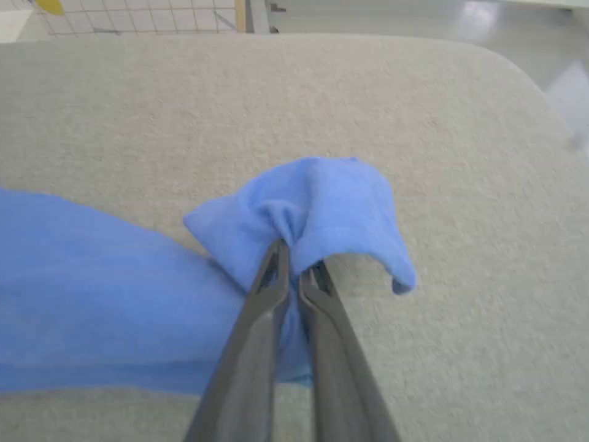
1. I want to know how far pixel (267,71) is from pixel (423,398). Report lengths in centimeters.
24.8
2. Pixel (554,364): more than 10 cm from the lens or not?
yes
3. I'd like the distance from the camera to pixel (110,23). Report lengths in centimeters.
67.7
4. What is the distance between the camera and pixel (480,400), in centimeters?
15.3
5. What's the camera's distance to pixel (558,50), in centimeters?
89.8
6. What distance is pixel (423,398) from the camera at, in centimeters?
14.9
